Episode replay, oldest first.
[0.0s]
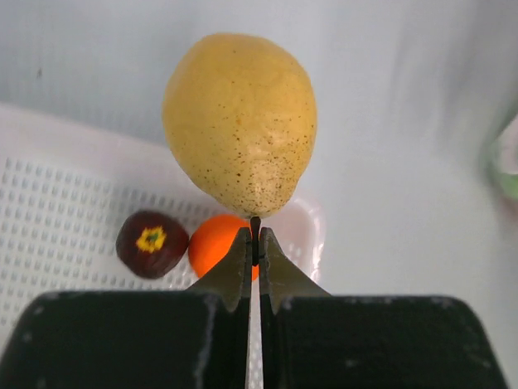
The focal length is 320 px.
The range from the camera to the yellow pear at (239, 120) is 11.6 cm.
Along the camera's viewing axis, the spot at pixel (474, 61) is 36.1 cm out.
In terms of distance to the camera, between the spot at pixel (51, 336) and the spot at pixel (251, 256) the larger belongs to the spot at pixel (251, 256).
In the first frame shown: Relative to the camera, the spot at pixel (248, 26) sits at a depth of 32.4 cm.
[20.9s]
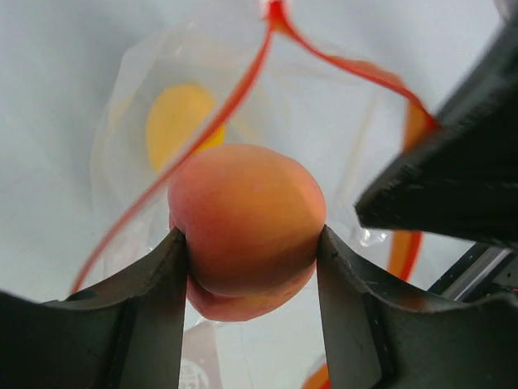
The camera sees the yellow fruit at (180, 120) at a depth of 31.1 cm.
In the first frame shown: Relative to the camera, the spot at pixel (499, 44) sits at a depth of 36.3 cm.
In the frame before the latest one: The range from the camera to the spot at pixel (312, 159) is 34.8 cm.
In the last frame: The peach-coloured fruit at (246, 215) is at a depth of 11.8 cm.
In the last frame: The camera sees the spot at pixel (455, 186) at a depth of 11.2 cm.
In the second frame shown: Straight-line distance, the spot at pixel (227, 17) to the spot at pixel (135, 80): 11.0 cm.
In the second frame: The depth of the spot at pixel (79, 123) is 28.3 cm.
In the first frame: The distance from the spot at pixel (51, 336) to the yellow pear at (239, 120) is 9.6 cm.
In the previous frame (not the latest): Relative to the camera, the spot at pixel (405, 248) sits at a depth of 37.8 cm.
